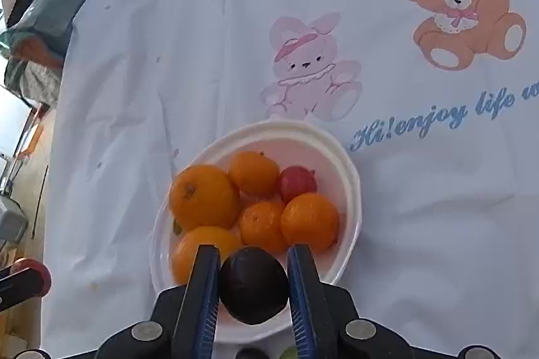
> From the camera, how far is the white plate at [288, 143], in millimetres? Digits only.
348
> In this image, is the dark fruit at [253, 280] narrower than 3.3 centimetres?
Yes
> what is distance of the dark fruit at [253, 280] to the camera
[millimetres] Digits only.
110
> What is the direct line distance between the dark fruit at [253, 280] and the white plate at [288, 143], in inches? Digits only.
10
